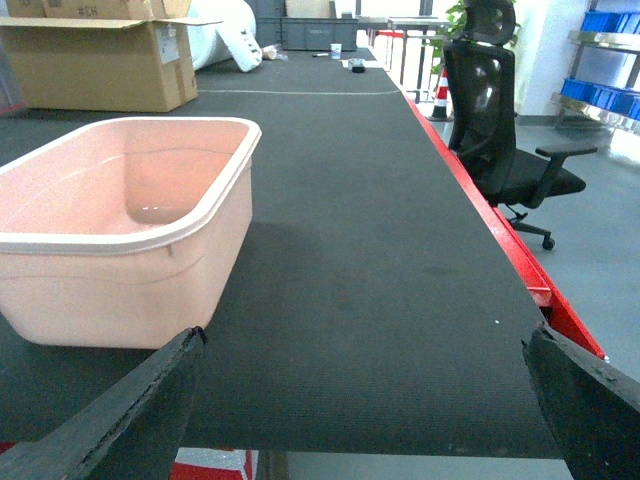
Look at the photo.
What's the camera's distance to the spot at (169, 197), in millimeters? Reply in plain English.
The distance from the camera to the spot at (169, 197) is 591 millimeters.
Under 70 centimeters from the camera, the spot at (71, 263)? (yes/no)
yes
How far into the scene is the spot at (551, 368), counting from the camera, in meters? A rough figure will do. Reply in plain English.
The spot at (551, 368) lies at roughly 0.09 meters from the camera.
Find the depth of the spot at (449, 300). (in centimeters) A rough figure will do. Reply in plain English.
Seen from the camera, the spot at (449, 300) lies at a depth of 46 centimeters.
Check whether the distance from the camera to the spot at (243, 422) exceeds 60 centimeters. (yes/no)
no
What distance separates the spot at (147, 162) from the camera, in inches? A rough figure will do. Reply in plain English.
Relative to the camera, the spot at (147, 162) sits at a depth of 22 inches.
